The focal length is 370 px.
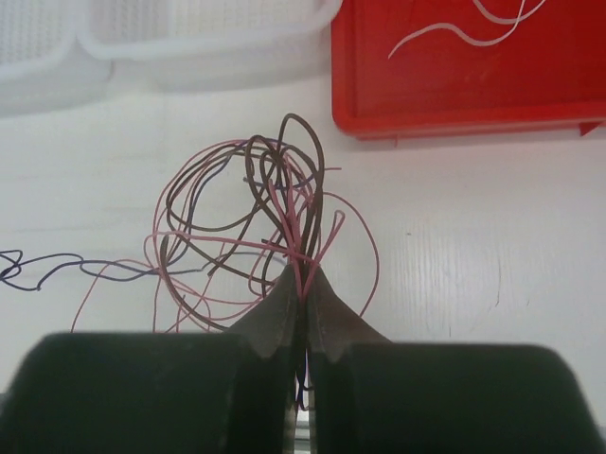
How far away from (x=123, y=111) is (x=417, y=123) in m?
0.364

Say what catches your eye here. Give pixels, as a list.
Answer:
- dark cable [57, 265]

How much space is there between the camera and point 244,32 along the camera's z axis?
0.331m

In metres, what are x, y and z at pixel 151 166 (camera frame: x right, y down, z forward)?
(-0.185, -0.079, 0.448)

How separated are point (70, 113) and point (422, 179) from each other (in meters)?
0.454

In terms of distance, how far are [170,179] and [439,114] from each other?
0.306 metres

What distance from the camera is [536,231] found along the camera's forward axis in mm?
360

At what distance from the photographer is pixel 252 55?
42.2 centimetres

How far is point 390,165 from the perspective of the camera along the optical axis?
0.394 meters

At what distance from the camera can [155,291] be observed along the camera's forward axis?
16.90 inches

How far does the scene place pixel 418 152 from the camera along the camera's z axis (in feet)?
1.278

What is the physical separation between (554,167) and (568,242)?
0.075 metres

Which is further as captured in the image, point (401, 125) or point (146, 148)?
point (146, 148)

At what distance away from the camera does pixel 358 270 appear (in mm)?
388

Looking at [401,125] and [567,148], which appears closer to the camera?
[401,125]

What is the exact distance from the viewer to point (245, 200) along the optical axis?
0.420 meters

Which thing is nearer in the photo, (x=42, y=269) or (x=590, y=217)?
(x=590, y=217)

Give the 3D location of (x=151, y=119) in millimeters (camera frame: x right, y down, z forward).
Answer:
(-190, -140, 457)
